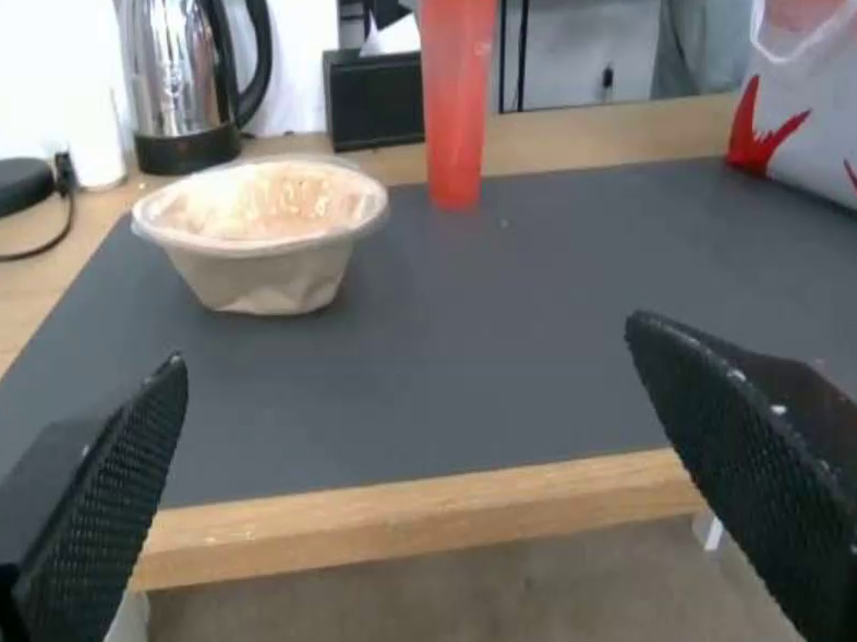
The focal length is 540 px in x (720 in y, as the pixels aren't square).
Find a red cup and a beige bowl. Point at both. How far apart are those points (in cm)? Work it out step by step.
Red cup: pixel (456, 19), depth ≈ 50.8 cm
Beige bowl: pixel (230, 212), depth ≈ 49.6 cm
Difference in the image plane ≈ 25.4 cm
Depth difference = 50.8 - 49.6 = 1.2 cm
Total distance = √(difference in the image plane² + depth difference²) = √(25.4² + 1.2²) = 25.4 cm
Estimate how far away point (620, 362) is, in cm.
36.5
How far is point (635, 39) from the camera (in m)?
3.020
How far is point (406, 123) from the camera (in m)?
0.786
